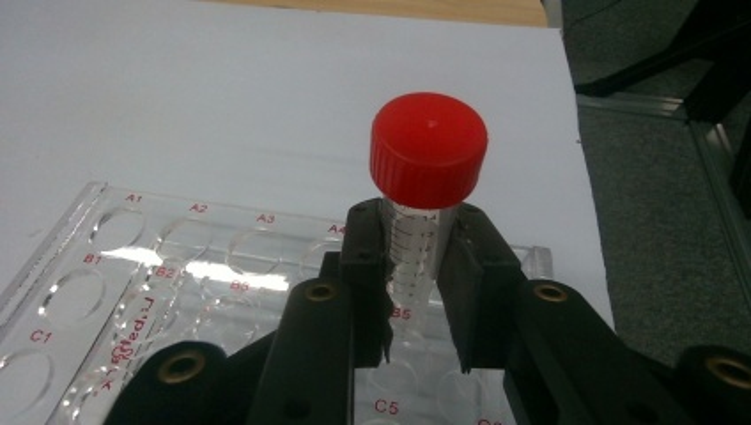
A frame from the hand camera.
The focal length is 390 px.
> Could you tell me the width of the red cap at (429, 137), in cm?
1.7 centimeters
